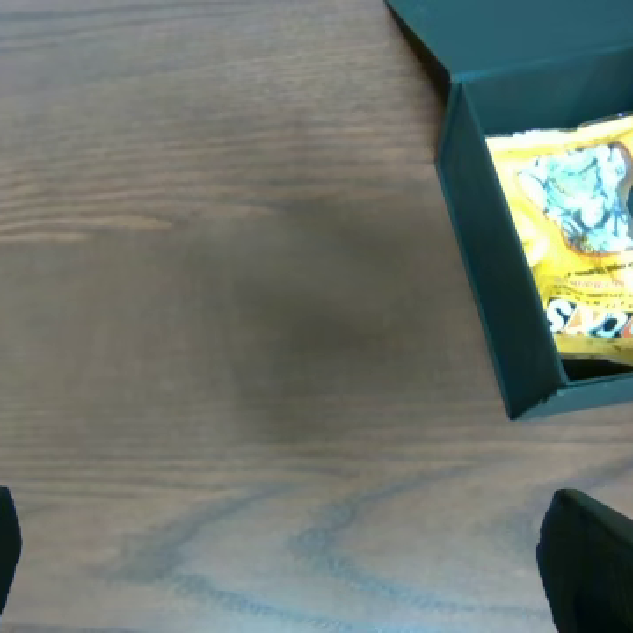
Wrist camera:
To shift the view from the yellow packet at column 623, row 319 toward the lid at column 482, row 36, should the camera pan right or left?
=> left
If the lid at column 482, row 36 were pushed straight toward the yellow packet at column 623, row 319, which way would it move from the camera's view, right or left?
=> right
